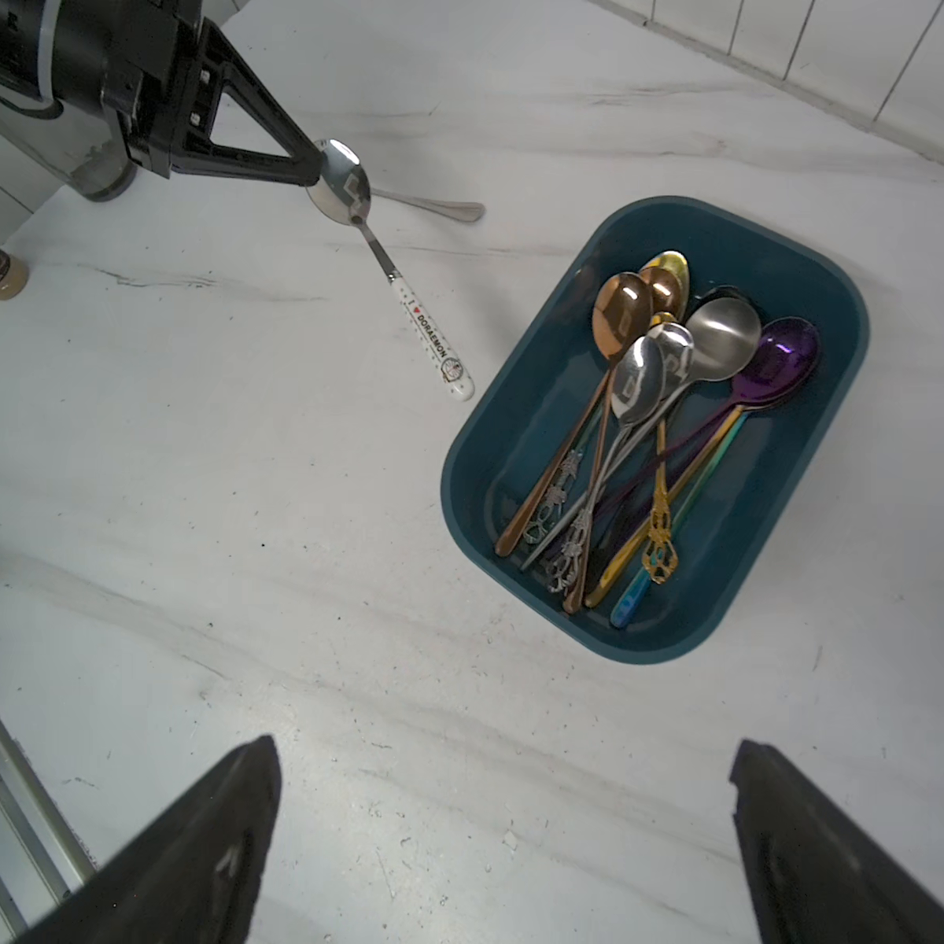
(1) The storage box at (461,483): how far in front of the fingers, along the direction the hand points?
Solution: About 8.3 in.
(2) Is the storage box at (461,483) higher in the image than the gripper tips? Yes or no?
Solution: Yes.
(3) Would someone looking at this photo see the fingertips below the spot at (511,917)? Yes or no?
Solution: No.
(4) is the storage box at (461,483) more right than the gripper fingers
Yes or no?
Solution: no
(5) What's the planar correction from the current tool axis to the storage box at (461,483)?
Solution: 1.1 in left, 2.2 in down.
